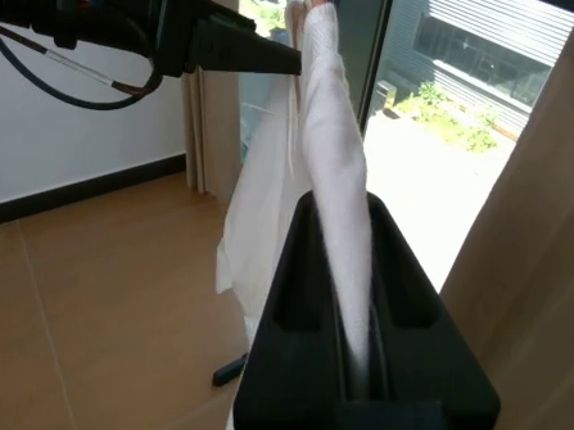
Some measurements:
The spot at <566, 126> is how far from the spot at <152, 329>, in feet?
4.2ft
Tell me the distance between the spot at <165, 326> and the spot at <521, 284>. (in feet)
3.7ft
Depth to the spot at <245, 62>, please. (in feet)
0.9ft
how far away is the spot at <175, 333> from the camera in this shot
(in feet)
4.5ft
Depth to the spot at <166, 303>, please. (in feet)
4.7ft
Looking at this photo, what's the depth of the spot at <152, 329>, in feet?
4.5ft
